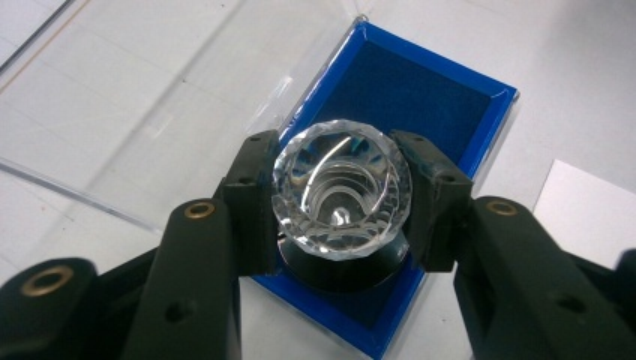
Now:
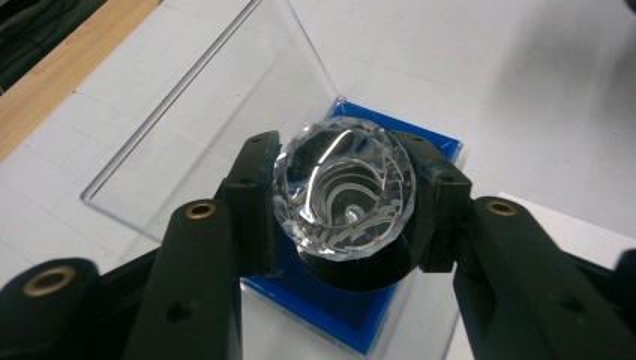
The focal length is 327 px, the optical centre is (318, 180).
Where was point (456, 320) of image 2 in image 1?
hidden
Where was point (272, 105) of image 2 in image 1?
[267, 23]
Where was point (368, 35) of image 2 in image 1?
out of view
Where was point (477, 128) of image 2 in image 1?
[535, 74]
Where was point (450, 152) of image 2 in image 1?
[504, 104]
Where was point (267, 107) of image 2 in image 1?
[261, 25]
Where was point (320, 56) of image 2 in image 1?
out of view
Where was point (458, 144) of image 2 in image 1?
[514, 94]
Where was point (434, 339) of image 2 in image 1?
[461, 339]
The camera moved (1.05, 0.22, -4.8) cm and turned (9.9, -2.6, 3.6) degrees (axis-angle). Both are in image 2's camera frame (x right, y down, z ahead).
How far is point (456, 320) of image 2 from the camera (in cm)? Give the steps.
Same point in image 1: hidden, so can't triangulate
Depth by eye ≈ 17.0 cm
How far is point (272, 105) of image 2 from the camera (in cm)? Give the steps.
Same point in image 1: (267, 23)
Lens distortion: small
Without the rotation = (267, 23) rotated by (-9.9, 2.6, -3.6) degrees = (277, 91)
Shift in y = 91 - 105 = -14 px
Pixels from centre = 91 - 180 = -89 px
Depth = (focal length * move down - pixels from centre * move ahead) / shift = (327 * 0.22 - (-89) * (-4.8)) / (-14) = (71.94 - 427.2) / (-14) = -355.26 / (-14) = 25.4 cm
